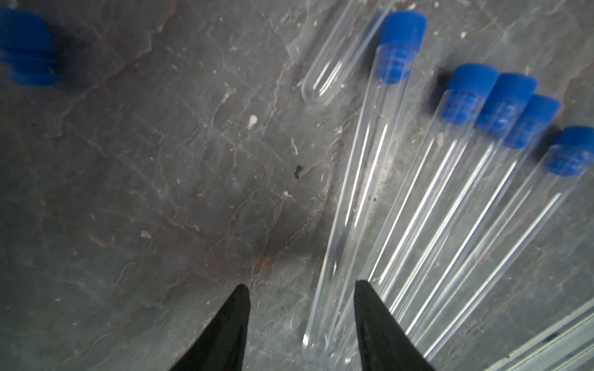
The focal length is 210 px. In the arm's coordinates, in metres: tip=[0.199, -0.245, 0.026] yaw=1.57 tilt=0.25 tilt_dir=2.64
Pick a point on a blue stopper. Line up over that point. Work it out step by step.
Blue stopper: pixel (541, 108)
Going straight down, the gripper lands at: (296, 275)
Gap right in the picture ≈ 0.102 m
Gap up in the picture ≈ 0.078 m
Picture right, in the arm's axes = (cos(yaw), sin(yaw)) = (cos(1.57), sin(1.57)) = (0.001, 1.000)
Picture up, in the arm's axes = (-sin(yaw), cos(yaw)) = (-1.000, 0.001)
Move = gap right × picture right + gap up × picture up = 0.102 × (0.001, 1.000) + 0.078 × (-1.000, 0.001) = (-0.078, 0.102) m
New position = tip + move = (0.199, -0.245) + (-0.078, 0.102) = (0.121, -0.143) m
Length of the move = √((-0.078)² + 0.102²) = 0.128 m
Lined up to begin with (within 0.02 m)? 0.128 ≥ 0.02, so no
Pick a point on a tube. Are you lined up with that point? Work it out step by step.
Tube: pixel (403, 30)
Going straight down, the gripper lands at: (296, 275)
Gap right in the picture ≈ 0.038 m
Gap up in the picture ≈ 0.103 m
Picture right, in the arm's axes = (cos(yaw), sin(yaw)) = (cos(1.57), sin(1.57)) = (0.001, 1.000)
Picture up, in the arm's axes = (-sin(yaw), cos(yaw)) = (-1.000, 0.001)
Move = gap right × picture right + gap up × picture up = 0.038 × (0.001, 1.000) + 0.103 × (-1.000, 0.001) = (-0.103, 0.038) m
New position = tip + move = (0.199, -0.245) + (-0.103, 0.038) = (0.096, -0.207) m
Length of the move = √((-0.103)² + 0.038²) = 0.110 m
Lined up (within 0.02 m)? 0.110 ≥ 0.02, so no
